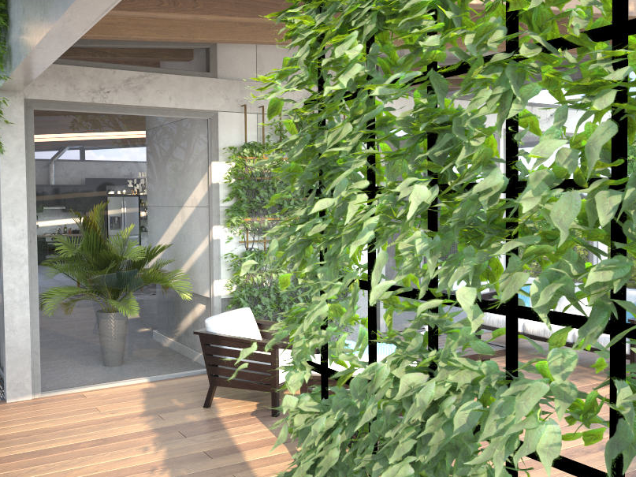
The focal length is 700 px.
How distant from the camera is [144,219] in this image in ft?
22.2

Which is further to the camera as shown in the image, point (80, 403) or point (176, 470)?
point (80, 403)

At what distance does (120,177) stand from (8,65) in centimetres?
154

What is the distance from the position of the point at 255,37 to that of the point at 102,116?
1.63m

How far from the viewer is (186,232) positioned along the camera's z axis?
698 centimetres

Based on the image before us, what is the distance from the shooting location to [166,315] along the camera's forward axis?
6918 millimetres

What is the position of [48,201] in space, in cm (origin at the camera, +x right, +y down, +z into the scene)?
(-242, -33, 631)

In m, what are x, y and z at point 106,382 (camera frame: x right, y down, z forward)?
(-2.00, 1.36, 6.64)

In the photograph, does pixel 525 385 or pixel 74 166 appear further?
pixel 74 166

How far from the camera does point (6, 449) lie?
197 inches

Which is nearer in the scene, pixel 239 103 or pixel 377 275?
pixel 377 275

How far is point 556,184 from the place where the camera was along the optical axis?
3.47ft

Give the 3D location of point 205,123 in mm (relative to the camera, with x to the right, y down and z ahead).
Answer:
(-1135, -1160, 7038)

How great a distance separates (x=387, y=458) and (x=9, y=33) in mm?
5032

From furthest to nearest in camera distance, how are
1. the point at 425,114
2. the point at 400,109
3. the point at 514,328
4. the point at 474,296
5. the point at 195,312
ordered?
the point at 400,109 → the point at 195,312 → the point at 425,114 → the point at 514,328 → the point at 474,296

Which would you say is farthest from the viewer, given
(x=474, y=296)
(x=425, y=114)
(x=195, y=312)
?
(x=195, y=312)

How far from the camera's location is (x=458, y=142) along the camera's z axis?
1239 mm

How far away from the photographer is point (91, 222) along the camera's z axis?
256 inches

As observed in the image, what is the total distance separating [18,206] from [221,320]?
204 cm

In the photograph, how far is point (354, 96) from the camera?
5.05ft

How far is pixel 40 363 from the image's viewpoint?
249 inches

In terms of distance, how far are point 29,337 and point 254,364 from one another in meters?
2.11

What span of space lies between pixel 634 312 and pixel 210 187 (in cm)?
639
